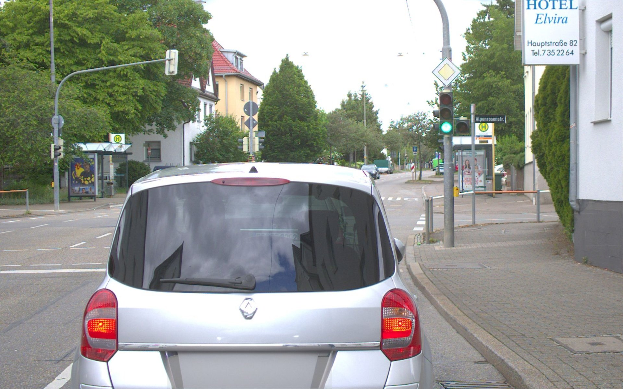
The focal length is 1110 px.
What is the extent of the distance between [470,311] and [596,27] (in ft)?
20.6

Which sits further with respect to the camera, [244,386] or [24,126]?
[24,126]

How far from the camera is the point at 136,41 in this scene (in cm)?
6337

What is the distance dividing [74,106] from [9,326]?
3944 centimetres

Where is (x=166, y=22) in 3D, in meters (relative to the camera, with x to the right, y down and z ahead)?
(-8.80, -10.32, 68.56)

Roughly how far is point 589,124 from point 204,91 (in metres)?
60.0

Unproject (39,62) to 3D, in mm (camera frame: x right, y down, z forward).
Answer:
(-12820, -6036, 52823)

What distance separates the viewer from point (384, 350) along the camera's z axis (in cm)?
469

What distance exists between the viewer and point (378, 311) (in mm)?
4793

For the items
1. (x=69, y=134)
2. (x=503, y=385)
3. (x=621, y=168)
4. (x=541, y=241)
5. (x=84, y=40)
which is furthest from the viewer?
(x=84, y=40)

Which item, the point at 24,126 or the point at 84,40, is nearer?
the point at 24,126

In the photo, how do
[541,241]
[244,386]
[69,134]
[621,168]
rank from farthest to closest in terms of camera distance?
[69,134] > [541,241] > [621,168] > [244,386]

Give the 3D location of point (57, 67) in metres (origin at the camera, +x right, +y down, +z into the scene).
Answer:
(-14.46, -7.01, 63.85)

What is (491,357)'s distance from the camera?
9.02 meters

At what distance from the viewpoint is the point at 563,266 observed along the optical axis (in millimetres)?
16401

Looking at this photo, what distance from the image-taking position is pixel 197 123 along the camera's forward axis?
262 ft

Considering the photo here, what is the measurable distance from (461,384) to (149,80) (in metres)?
55.4

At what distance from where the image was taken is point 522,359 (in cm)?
853

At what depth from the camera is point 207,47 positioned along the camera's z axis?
225ft

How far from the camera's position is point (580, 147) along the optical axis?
54.8 feet

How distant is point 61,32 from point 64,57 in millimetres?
1504

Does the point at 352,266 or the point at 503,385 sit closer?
the point at 352,266

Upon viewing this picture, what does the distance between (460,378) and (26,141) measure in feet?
140
